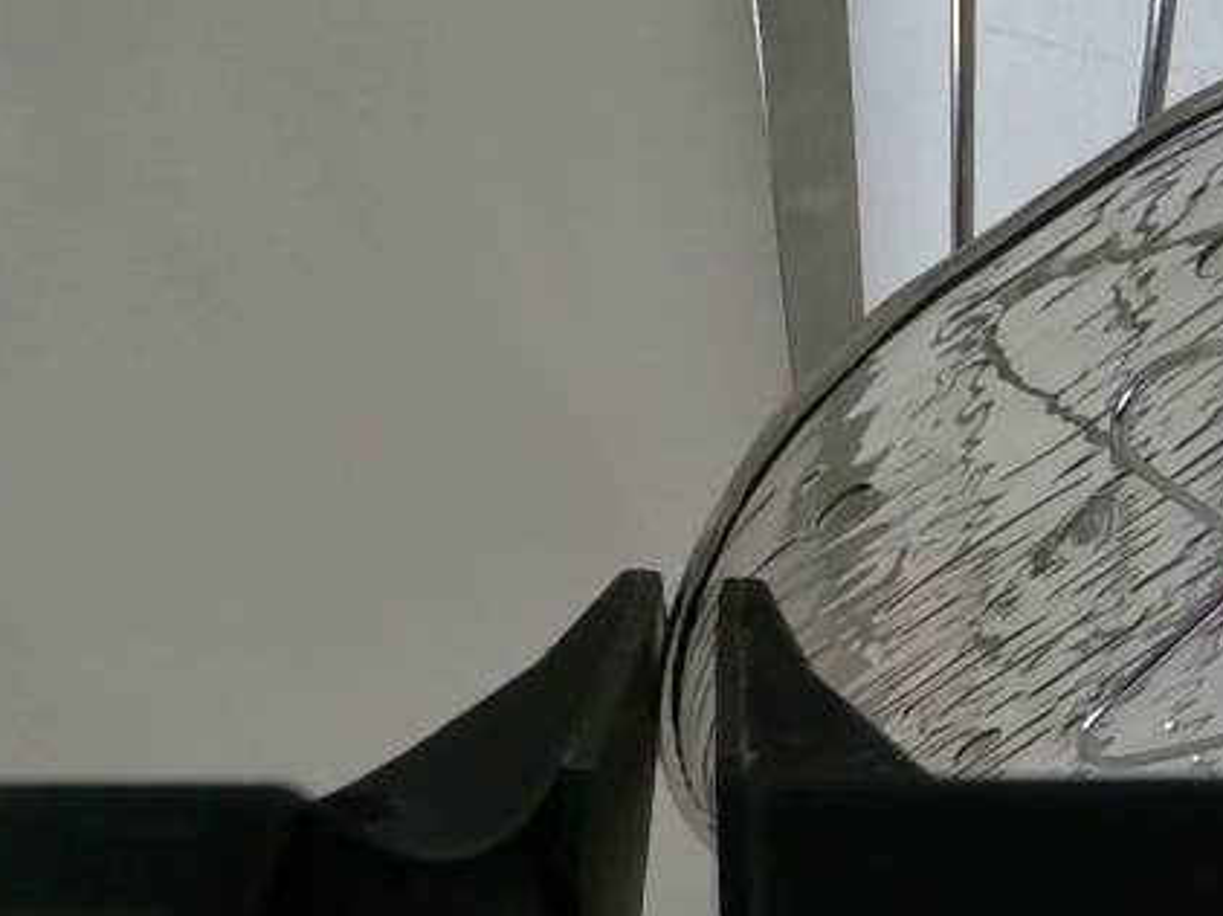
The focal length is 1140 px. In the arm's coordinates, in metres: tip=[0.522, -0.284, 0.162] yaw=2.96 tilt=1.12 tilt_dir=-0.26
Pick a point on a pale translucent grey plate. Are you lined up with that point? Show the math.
Pale translucent grey plate: pixel (1189, 465)
Going straight down, the gripper lands at: (898, 521)
Gap right in the picture: about 0.006 m
Gap up in the picture: about -0.005 m, ignoring height (the point only appears above the landing spot because of the viewpoint)
Picture right, in the arm's axes = (cos(yaw), sin(yaw)) = (cos(2.96), sin(2.96)) = (-0.984, 0.181)
Picture up, in the arm's axes = (-sin(yaw), cos(yaw)) = (-0.181, -0.984)
Move = gap right * picture right + gap up * picture up = 0.006 * (-0.984, 0.181) + (-0.005) * (-0.181, -0.984) = (-0.005, 0.006) m
Target = tip + move = (0.522, -0.284) + (-0.005, 0.006) = (0.517, -0.278) m
Length of the move = sqrt((-0.005)^2 + 0.006^2) = 0.008 m
Lined up (within 0.02 m)? 0.008 < 0.02, so yes
